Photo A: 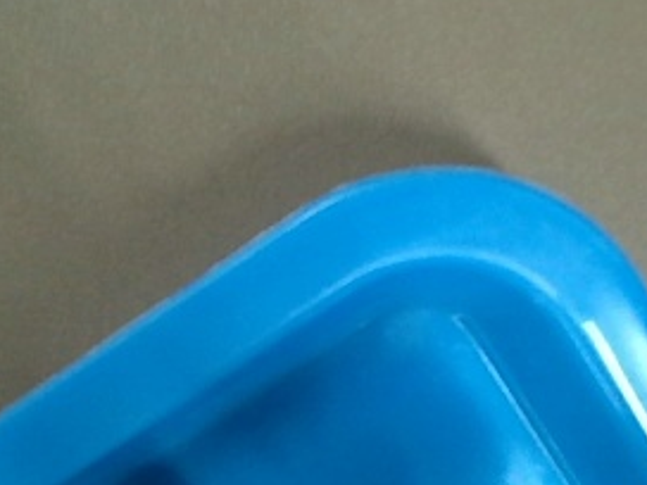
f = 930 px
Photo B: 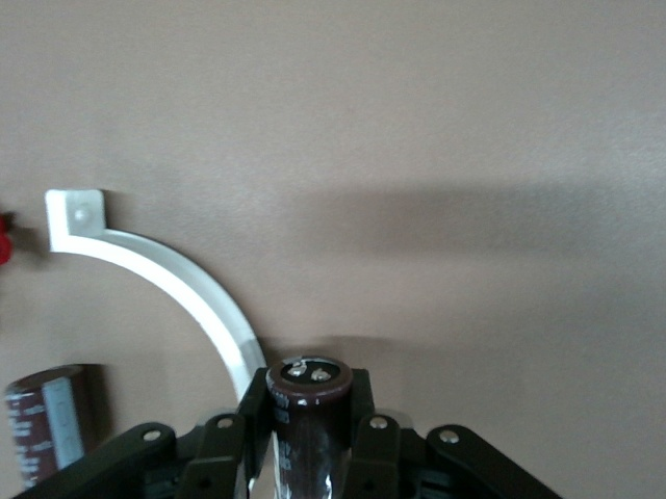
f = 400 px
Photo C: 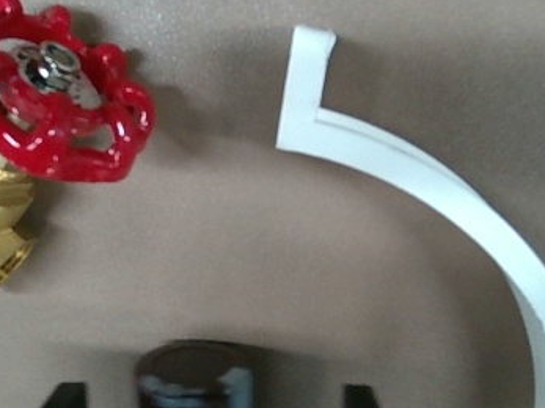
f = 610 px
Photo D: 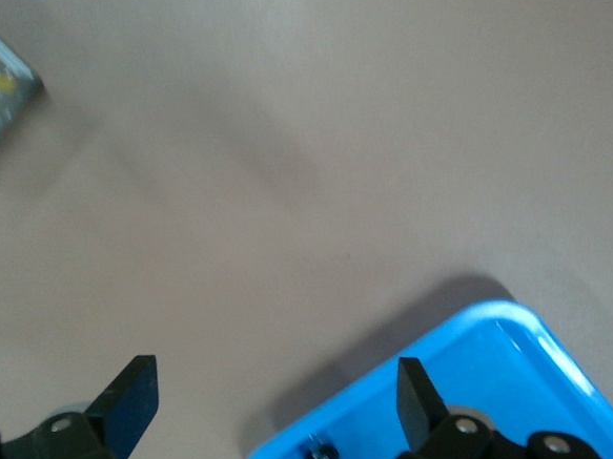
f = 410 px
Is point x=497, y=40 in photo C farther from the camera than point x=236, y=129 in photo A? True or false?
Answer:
False.
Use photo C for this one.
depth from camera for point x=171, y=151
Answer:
0.155 metres.
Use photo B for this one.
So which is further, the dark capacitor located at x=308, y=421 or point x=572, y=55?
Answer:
Point x=572, y=55.
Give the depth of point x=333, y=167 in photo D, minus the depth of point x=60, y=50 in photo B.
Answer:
0.124 metres.
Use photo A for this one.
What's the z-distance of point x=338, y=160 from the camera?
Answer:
0.165 metres.
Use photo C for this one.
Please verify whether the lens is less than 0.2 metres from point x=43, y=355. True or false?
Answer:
True.
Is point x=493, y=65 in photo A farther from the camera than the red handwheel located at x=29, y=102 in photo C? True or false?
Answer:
True.
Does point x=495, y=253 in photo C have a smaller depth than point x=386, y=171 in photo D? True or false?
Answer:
True.
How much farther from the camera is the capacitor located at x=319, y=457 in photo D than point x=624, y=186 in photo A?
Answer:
0.162 metres.
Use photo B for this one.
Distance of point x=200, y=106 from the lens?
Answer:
0.177 metres.
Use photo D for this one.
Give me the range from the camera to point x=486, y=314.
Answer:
0.275 metres.
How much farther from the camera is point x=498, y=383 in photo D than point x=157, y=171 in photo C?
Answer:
0.159 metres.
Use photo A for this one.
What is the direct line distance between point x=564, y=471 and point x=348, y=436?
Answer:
0.040 metres.
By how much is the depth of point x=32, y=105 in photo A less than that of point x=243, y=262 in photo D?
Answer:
0.162 metres.
